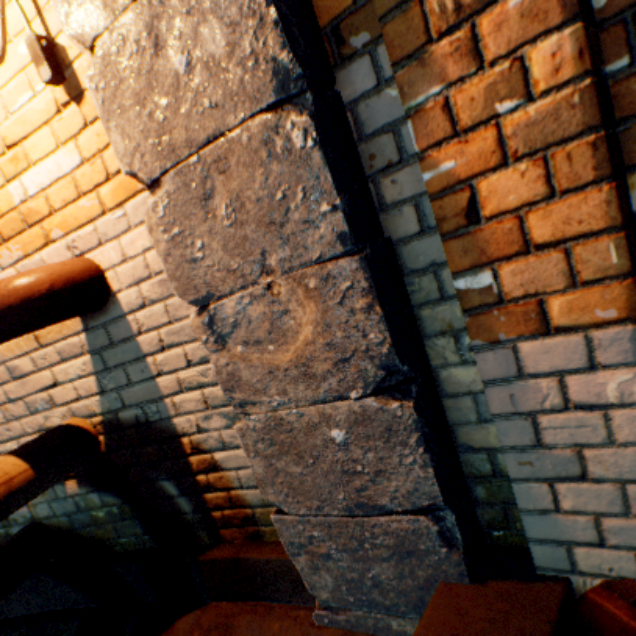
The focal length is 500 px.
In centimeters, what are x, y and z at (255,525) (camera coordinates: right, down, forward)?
(-27, 89, 203)

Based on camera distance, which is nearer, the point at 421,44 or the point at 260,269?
the point at 421,44

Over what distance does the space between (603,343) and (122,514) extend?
224 centimetres

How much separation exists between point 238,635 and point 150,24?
2091 millimetres

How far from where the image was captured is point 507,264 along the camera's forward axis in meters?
1.14

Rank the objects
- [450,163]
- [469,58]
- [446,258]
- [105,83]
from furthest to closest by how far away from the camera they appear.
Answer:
[105,83] > [446,258] > [450,163] > [469,58]

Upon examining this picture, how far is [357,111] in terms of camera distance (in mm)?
1371

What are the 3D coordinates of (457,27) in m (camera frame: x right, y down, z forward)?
(0.28, -0.56, 1.08)

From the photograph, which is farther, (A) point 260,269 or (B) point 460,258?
(A) point 260,269

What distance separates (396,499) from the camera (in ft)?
4.59

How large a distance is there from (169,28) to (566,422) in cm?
137

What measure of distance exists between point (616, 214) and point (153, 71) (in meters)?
1.19

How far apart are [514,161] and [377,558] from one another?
1.18 metres

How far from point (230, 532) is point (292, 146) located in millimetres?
1628

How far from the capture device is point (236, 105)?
1.33m

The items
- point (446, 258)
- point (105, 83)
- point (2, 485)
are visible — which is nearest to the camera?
point (446, 258)

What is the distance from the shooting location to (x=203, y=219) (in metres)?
1.48

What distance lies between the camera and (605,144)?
991mm

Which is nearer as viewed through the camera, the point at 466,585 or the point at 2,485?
the point at 466,585

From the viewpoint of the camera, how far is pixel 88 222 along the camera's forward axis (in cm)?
199

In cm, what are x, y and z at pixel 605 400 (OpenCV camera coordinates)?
(64, 19, 109)

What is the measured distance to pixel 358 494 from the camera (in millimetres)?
1465

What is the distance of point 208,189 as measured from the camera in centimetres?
145
